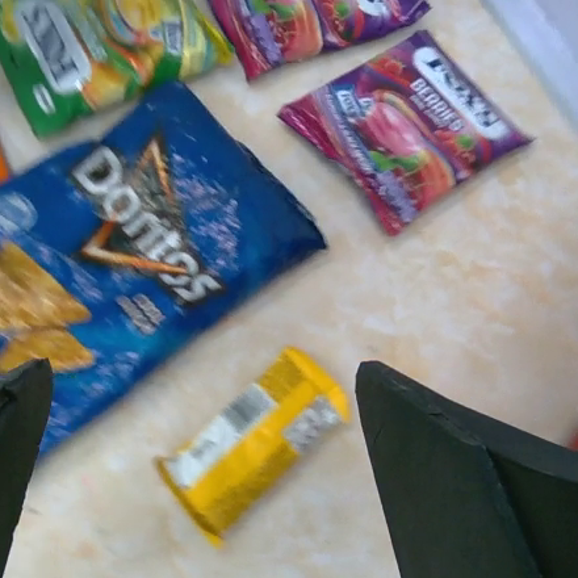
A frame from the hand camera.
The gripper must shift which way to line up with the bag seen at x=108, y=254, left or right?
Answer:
I'd say left.
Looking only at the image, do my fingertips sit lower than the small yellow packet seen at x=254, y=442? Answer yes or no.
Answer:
No.
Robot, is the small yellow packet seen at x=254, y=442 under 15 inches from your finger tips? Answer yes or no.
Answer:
Yes
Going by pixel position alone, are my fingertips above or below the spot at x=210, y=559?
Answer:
The fingertips appear above the spot at x=210, y=559 in the image.
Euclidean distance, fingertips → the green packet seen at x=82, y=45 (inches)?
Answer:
The gap is 13.1 inches.
